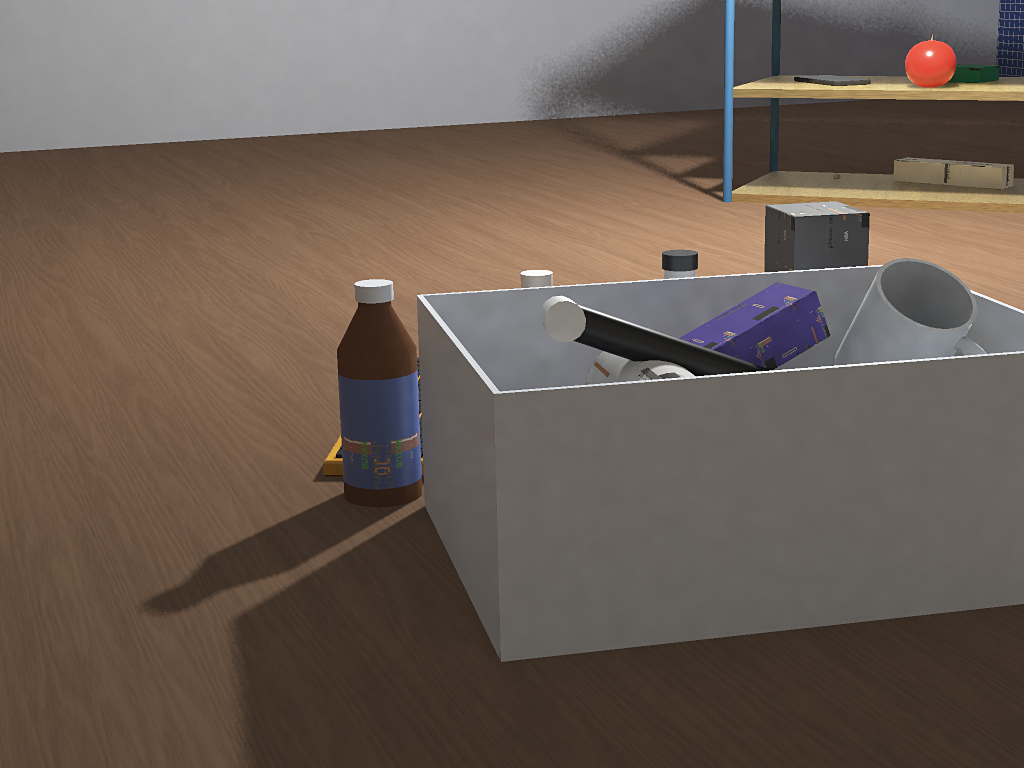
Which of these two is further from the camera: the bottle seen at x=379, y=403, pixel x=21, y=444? Pixel x=21, y=444 is deeper.
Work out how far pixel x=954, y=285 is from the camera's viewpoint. 107.2 cm from the camera.
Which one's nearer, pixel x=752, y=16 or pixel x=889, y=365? Pixel x=889, y=365, it seems.
